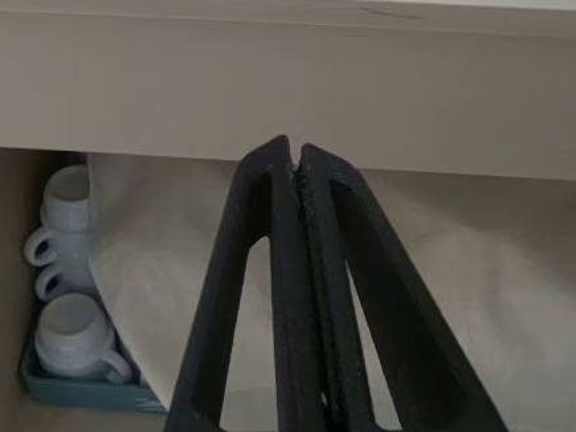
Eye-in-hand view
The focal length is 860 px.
the spot at <176, 94> distance from lens ... 44.0 cm.
the spot at <445, 33> range from camera ... 40.5 cm.
camera depth of the spot at <3, 305> ... 73.1 cm.
measured depth of the spot at <568, 367> ... 71.1 cm.
the spot at <21, 111> range from camera ... 45.7 cm.
